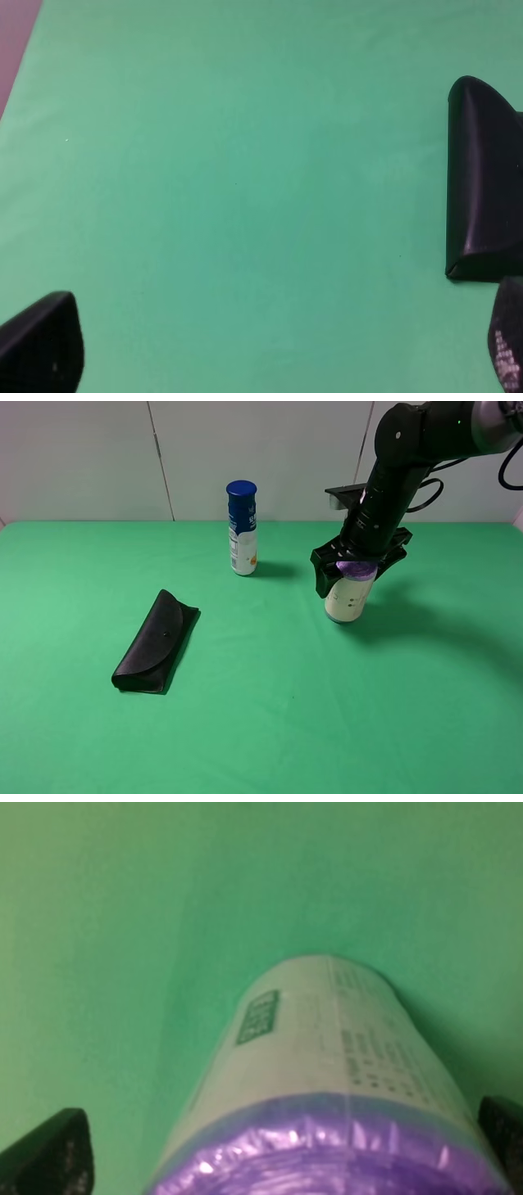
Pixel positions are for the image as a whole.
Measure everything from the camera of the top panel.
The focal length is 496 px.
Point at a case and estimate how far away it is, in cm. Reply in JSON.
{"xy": [479, 181], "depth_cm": 35.1}
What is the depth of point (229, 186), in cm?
40.2
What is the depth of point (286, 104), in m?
0.448
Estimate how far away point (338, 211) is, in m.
0.386
